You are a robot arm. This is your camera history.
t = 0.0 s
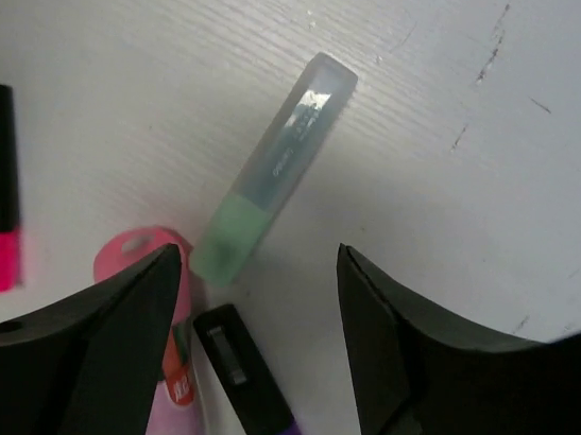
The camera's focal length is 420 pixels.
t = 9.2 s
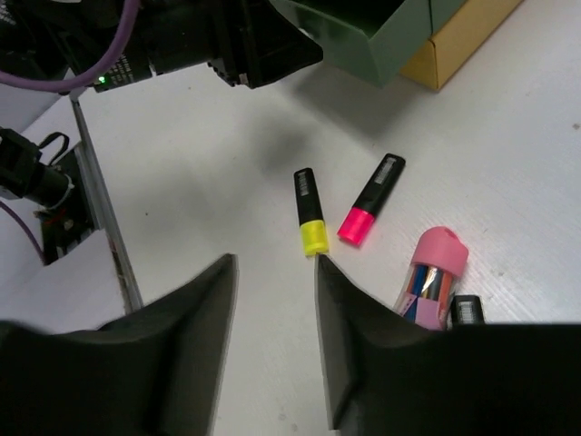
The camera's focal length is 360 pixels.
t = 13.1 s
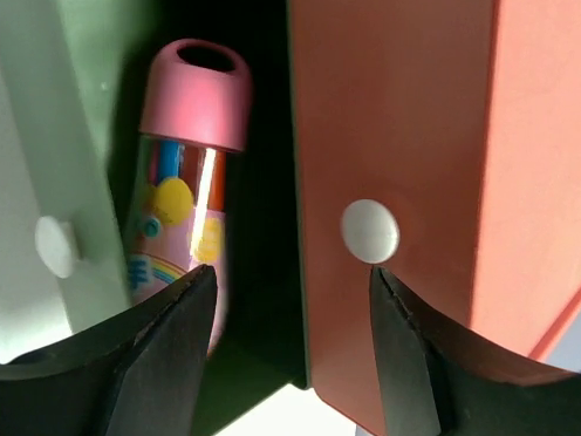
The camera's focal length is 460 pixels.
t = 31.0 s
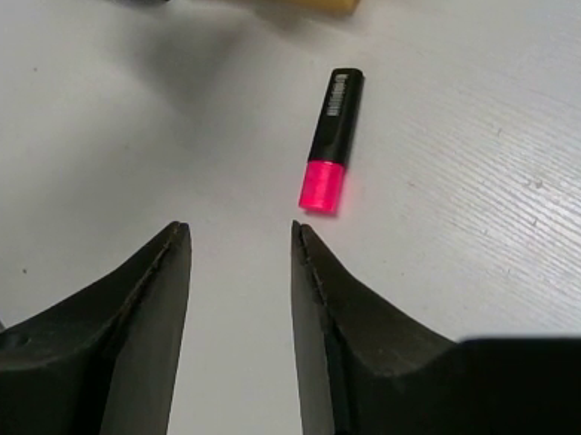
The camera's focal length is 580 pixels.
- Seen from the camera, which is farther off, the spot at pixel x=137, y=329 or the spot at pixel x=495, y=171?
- the spot at pixel x=495, y=171
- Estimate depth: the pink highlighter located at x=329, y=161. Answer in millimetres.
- 394 millimeters
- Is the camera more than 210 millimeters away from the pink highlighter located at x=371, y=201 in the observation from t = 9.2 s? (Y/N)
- Y
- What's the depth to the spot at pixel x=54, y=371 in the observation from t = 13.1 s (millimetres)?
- 66 millimeters
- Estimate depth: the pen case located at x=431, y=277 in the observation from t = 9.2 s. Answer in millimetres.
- 287 millimeters
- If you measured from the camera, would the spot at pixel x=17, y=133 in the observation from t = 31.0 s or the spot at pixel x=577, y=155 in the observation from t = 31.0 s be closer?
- the spot at pixel x=577, y=155 in the observation from t = 31.0 s
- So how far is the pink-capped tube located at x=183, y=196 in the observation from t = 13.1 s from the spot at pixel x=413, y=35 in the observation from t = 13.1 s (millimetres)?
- 112 millimeters
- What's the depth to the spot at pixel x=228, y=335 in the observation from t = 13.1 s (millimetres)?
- 244 millimeters
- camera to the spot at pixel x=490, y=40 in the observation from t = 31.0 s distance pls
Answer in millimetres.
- 377 millimeters
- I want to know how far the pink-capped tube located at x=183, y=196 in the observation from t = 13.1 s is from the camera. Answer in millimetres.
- 195 millimeters
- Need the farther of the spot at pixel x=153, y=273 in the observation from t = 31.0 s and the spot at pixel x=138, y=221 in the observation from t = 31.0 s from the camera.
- the spot at pixel x=138, y=221 in the observation from t = 31.0 s
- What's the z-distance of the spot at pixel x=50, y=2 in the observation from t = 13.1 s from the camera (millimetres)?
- 122 millimeters
